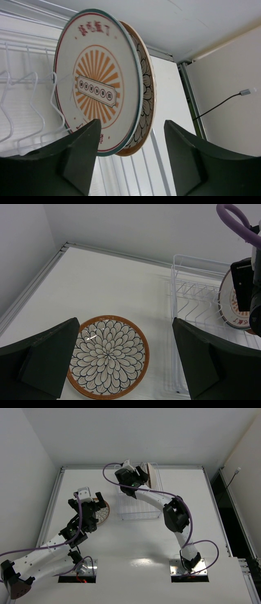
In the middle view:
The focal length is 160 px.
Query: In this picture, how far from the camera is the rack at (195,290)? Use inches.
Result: 23.4 inches.
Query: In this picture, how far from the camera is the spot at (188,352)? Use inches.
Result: 4.3 inches.
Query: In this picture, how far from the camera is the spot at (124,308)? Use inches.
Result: 20.2 inches.
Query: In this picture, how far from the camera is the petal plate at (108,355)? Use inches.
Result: 16.0 inches.
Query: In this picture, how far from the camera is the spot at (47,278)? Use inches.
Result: 21.8 inches.
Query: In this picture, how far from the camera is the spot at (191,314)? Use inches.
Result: 20.7 inches.
